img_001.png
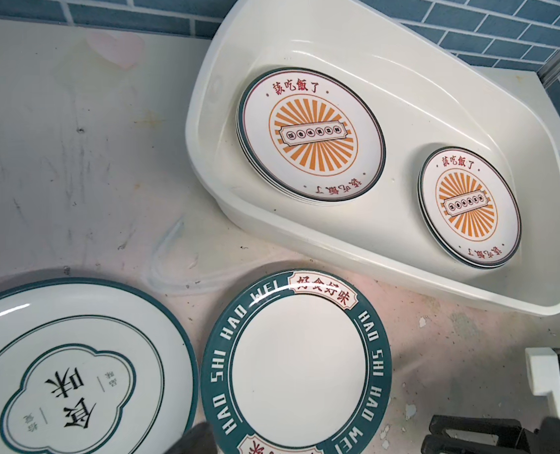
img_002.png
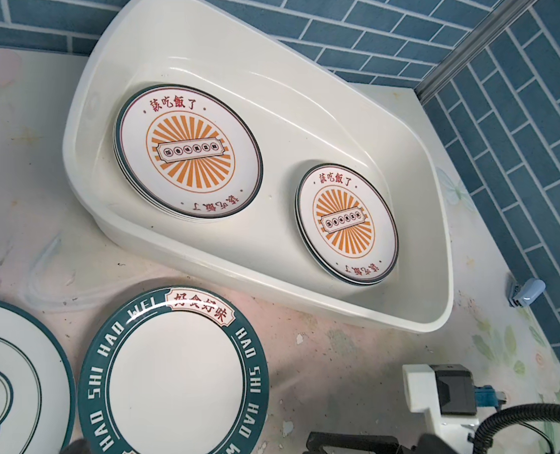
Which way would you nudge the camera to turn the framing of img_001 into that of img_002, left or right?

right

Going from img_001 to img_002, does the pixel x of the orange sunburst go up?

no

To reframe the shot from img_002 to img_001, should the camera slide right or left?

left

